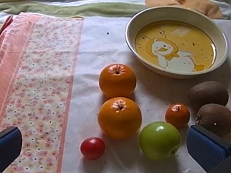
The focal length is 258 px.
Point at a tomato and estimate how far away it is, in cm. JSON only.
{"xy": [93, 148], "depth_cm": 33.3}
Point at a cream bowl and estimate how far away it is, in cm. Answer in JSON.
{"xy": [222, 34], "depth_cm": 47.0}
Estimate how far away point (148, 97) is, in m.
0.415
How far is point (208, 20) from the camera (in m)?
0.500
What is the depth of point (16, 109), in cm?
40.7
